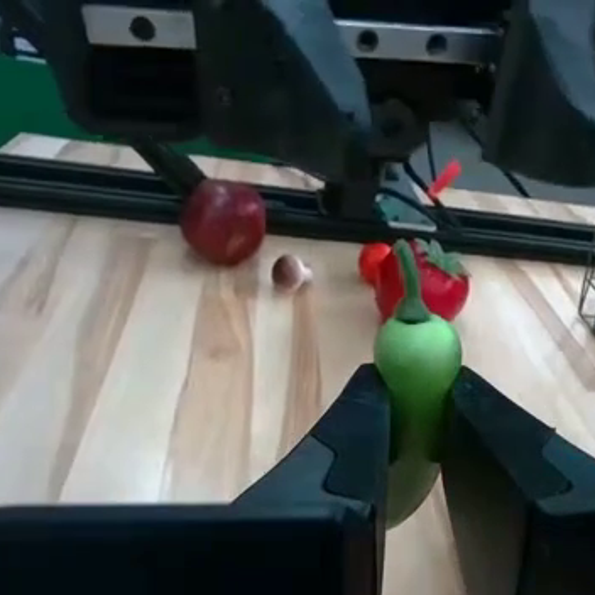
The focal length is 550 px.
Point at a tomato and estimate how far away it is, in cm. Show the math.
Location: (222, 220)
Edges: (182, 214), (264, 230)
Apparent size = sqrt((264 - 182)**2 + (230 - 214)**2) = 84 px
Real size ~ 6.5 cm
Depth = focal length * real size / apparent size = 550 * 6.5 / 84 = 42.6 cm
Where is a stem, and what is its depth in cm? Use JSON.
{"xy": [413, 313], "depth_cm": 9.5}
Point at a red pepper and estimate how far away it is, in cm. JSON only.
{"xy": [443, 276], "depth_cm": 39.5}
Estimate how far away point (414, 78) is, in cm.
16.4
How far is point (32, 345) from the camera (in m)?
0.34
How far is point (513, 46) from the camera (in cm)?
13.6
